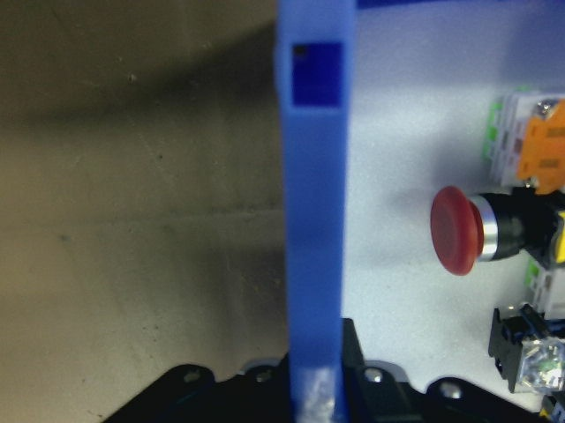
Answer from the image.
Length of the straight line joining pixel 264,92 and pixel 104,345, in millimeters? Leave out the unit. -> 190
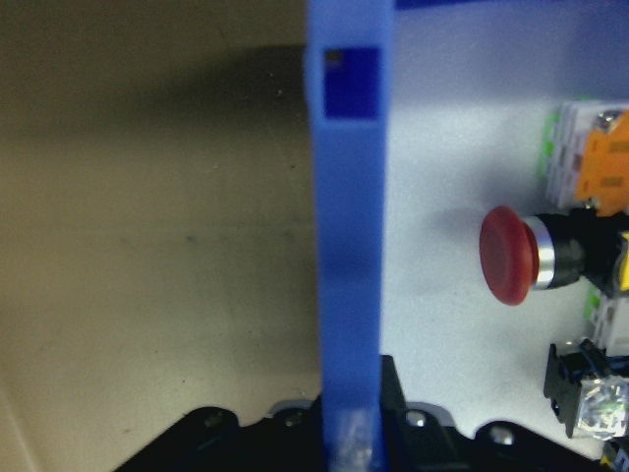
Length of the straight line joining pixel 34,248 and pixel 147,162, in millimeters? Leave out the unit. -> 91
